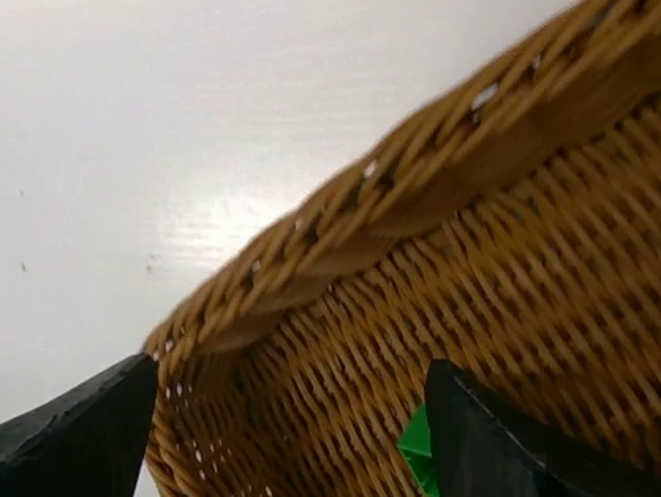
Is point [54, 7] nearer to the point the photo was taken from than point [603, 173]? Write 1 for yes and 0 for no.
0
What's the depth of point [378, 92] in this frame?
About 23.7 centimeters from the camera.
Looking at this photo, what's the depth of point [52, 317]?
The depth is 30.7 centimeters.
